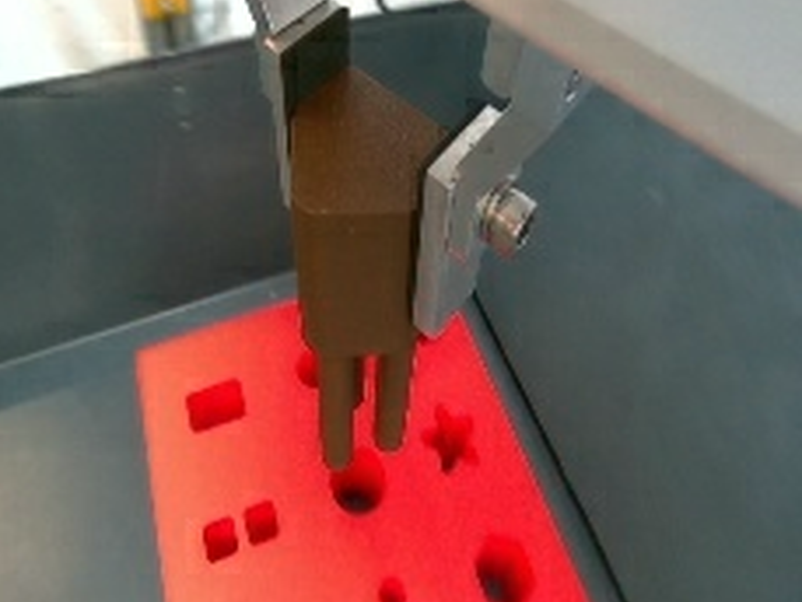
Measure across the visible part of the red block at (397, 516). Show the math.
Real size ~ 22.7 cm
Opposite edges: (166, 592), (529, 474)
Size in the image = sqrt((529 - 166)**2 + (592 - 474)**2) = 382 px
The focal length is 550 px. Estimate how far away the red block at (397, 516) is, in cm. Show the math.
Depth = focal length * real size / size in the image = 550 * 22.7 / 382 = 32.7 cm
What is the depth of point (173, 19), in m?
0.410
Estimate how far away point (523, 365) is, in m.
0.433
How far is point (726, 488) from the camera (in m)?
0.327
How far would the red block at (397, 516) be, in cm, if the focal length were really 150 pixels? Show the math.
Depth = focal length * real size / size in the image = 150 * 22.7 / 382 = 8.9 cm
